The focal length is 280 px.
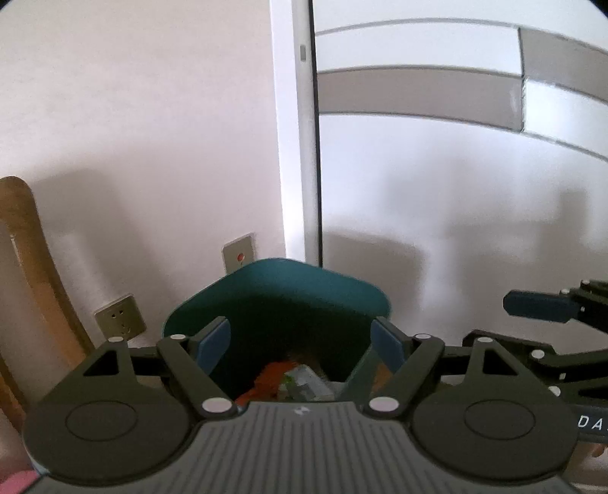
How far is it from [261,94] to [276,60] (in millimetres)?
91

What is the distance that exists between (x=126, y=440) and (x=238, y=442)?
1.00 inches

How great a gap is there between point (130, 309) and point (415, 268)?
0.565m

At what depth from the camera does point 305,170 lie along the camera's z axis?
59.7cm

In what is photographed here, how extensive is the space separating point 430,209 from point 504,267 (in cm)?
18.5

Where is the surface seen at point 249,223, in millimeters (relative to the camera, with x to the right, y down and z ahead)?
(-125, -67, 590)

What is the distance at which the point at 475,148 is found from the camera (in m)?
0.395

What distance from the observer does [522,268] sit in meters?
0.411

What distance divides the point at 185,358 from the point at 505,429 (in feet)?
0.303

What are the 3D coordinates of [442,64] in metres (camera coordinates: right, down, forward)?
(0.230, -0.329, 0.364)

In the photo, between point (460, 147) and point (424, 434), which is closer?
point (424, 434)

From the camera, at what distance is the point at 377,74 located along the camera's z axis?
446 mm

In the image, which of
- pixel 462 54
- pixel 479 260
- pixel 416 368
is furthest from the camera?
pixel 479 260

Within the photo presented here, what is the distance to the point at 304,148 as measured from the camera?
22.75 inches

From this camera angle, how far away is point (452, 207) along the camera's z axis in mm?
466

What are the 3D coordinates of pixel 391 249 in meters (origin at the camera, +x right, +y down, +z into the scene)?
(0.178, -0.013, 0.585)

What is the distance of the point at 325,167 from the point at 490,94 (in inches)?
14.93

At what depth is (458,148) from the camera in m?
0.415

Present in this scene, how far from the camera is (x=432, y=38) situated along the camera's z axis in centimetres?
35.0

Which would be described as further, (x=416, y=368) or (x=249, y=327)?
(x=249, y=327)

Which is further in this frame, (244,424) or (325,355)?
(325,355)

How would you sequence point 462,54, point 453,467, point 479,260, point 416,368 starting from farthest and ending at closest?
point 479,260
point 462,54
point 416,368
point 453,467

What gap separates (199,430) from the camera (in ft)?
0.163
